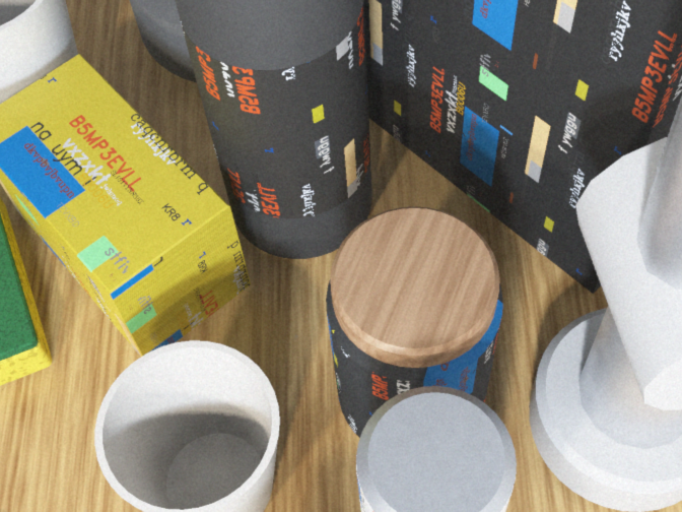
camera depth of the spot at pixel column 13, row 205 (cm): 55.3
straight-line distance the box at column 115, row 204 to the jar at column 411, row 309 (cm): 15.6
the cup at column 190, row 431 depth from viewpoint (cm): 47.1
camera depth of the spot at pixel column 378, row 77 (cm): 53.0
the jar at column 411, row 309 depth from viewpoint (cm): 37.9
